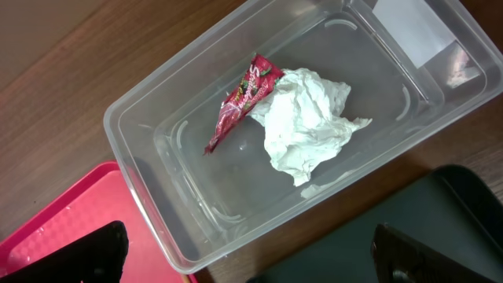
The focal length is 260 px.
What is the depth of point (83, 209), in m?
0.371
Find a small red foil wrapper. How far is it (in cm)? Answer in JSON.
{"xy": [262, 75], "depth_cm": 29.5}
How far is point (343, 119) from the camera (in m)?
0.279
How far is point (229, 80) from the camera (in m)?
0.340
